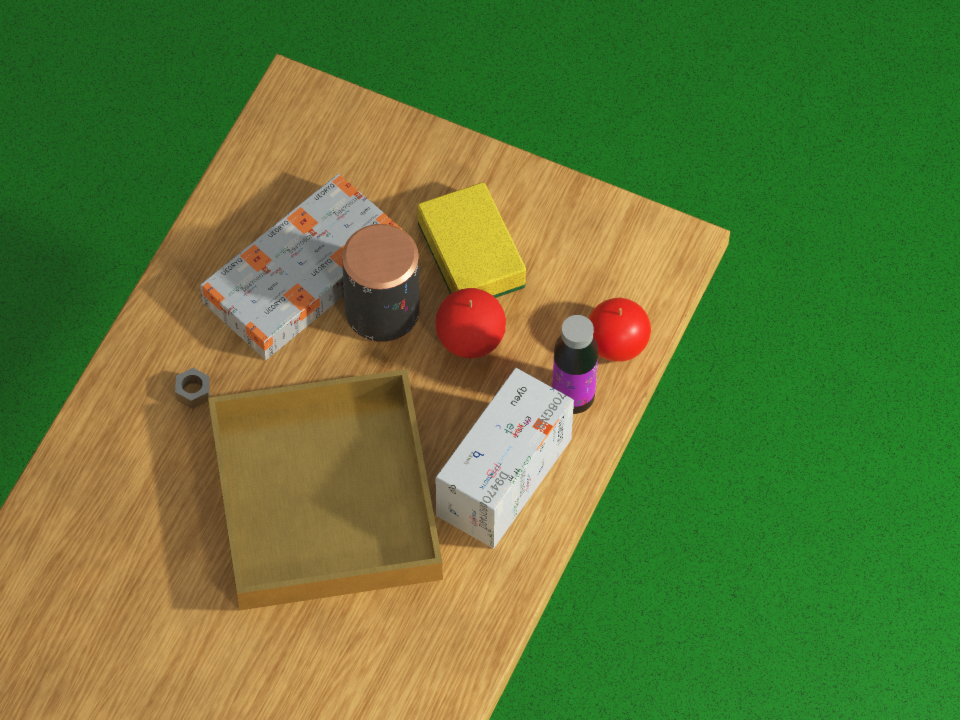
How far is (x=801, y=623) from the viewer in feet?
12.747

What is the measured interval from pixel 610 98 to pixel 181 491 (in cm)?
133.3

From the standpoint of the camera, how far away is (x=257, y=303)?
10.399 ft

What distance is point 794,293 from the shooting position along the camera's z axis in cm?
411.6

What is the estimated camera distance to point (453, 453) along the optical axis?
3037mm

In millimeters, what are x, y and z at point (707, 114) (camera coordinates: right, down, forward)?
(300, -324, 4252)

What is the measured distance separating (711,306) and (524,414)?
3.558 feet

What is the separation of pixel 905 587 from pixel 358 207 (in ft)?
3.378

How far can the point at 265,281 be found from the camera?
10.440 feet

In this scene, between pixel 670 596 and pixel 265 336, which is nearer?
pixel 265 336

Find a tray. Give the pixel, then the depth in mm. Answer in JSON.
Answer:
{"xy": [325, 489], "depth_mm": 3105}

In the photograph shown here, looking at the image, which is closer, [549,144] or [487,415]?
[487,415]

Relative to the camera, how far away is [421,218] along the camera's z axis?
3.230m

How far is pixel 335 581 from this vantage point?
302.5 cm

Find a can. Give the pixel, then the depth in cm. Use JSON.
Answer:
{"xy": [381, 282], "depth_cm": 309.6}

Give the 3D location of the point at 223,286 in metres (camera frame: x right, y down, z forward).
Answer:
(-0.253, -0.073, 3.179)

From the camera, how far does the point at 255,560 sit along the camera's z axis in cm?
306.6

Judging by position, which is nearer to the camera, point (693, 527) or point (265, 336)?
point (265, 336)

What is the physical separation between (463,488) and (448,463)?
1.18 inches
